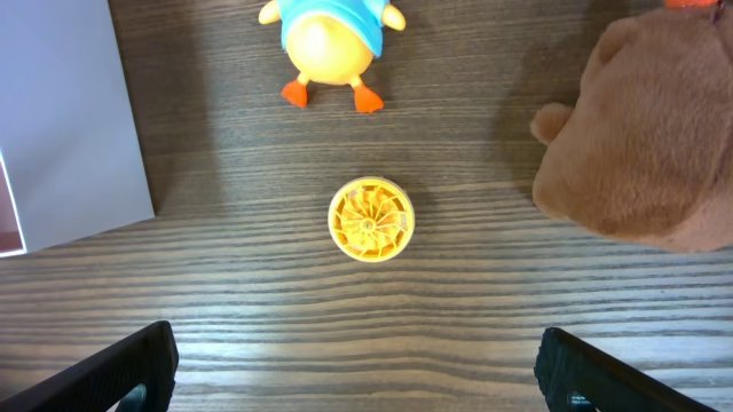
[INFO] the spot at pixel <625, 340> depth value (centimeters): 23
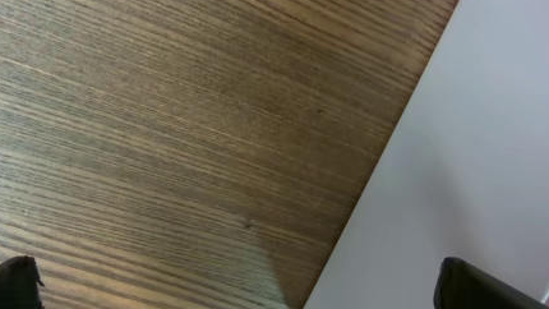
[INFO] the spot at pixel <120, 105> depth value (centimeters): 16
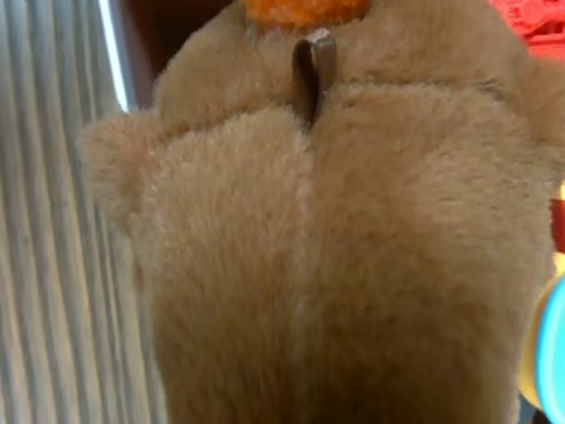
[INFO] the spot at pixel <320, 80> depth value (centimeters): 7
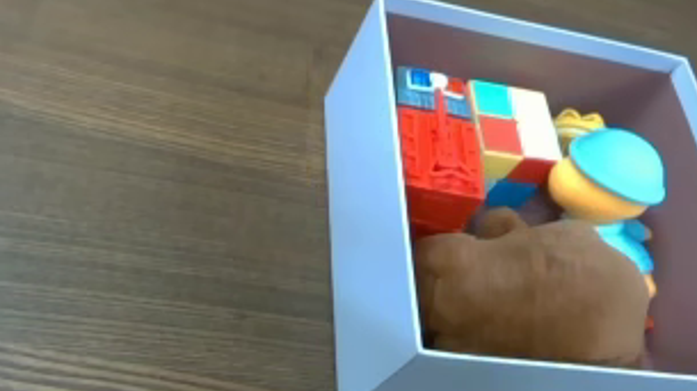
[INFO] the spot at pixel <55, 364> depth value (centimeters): 31
